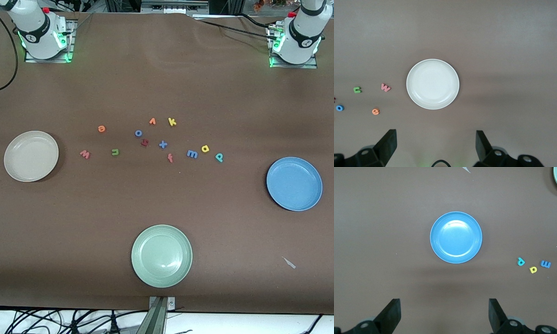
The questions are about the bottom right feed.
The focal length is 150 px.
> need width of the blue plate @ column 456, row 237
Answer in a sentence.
I'd put it at 19.8 cm.
